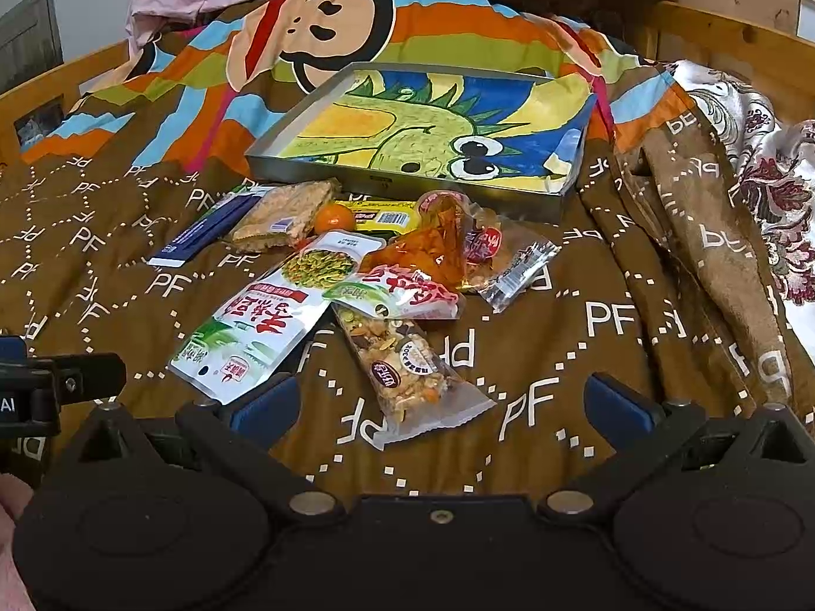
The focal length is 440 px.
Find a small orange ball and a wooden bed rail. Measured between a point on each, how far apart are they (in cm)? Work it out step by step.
Small orange ball: pixel (334, 218), depth ≈ 34.2 cm
Wooden bed rail: pixel (790, 60), depth ≈ 32.4 cm
Offset across the image ≈ 50.2 cm
Depth offset = 34.2 - 32.4 = 1.8 cm
Straight-line distance = √(offset across the image² + depth offset²) = √(50.2² + 1.8²) = 50.2 cm
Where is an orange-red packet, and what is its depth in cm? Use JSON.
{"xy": [437, 248], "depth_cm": 28.5}
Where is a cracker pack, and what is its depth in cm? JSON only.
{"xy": [284, 215], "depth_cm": 36.2}
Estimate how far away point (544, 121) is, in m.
0.495
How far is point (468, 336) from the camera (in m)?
0.255
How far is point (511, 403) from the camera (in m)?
0.213
